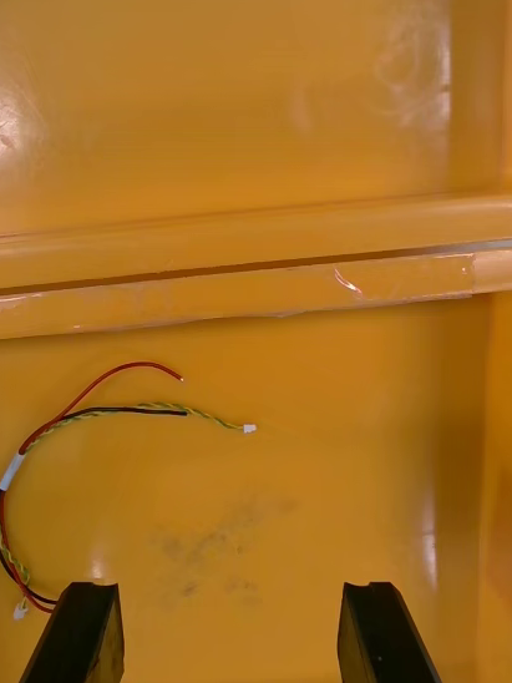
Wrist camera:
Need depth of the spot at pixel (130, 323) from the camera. approximately 16.9 centimeters
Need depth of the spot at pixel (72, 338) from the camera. approximately 23.4 centimeters
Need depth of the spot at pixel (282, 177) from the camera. approximately 22.5 centimeters
